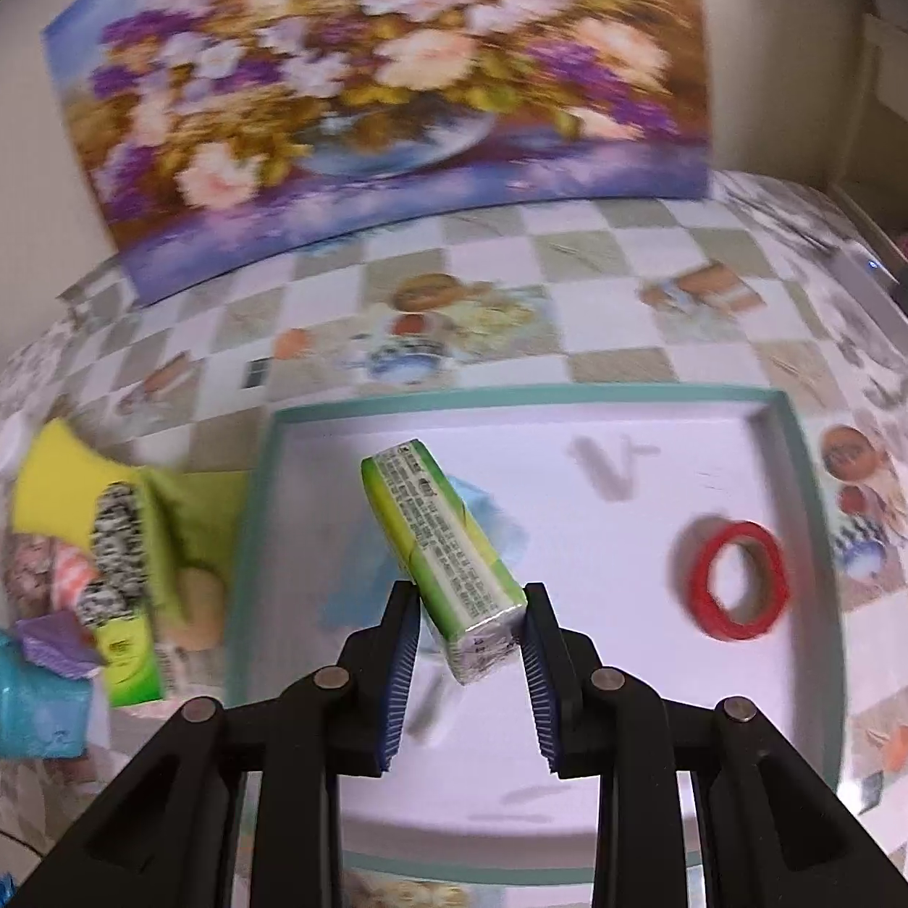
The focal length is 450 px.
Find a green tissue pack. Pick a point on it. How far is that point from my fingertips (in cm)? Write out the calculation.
Where the fingertips would meet: pixel (466, 599), depth ≈ 12.9 cm
Green tissue pack: pixel (445, 554), depth ≈ 11.1 cm
Ahead = object depth − fingertip depth = 11.1 − 12.9 = -1.8 cm
Right of the fingertips ≈ -0.5 cm
Down from the fingertips ≈ -1.7 cm
Straight-line distance = √(ahead² + right² + down²) = √((-1.8)² + (-0.5)² + (-1.7)²) = 2.5 cm
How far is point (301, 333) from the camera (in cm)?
30.0
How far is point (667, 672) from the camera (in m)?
0.18
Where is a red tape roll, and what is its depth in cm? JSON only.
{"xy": [738, 579], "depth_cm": 18.8}
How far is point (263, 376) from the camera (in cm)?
28.9
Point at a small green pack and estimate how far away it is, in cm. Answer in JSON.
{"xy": [127, 655], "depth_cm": 19.0}
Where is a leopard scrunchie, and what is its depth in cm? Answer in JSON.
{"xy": [116, 539], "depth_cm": 17.3}
